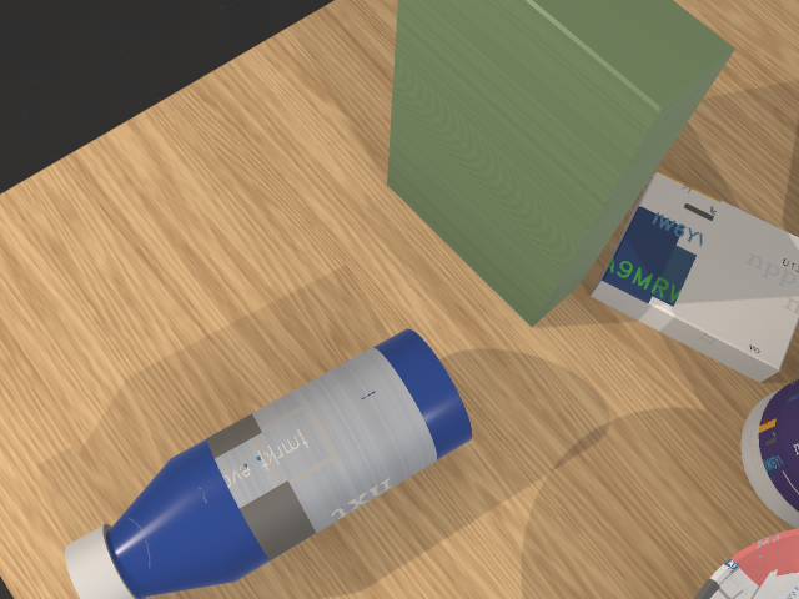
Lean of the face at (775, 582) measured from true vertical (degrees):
38
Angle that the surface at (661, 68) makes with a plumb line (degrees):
90
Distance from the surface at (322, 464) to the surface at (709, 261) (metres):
0.182
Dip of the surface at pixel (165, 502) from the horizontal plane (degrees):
29
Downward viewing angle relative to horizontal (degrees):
67
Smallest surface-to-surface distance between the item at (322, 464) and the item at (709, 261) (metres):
0.084
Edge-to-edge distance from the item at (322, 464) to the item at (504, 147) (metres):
0.049
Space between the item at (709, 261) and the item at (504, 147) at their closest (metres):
0.006
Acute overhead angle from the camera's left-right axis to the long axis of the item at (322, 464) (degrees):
31
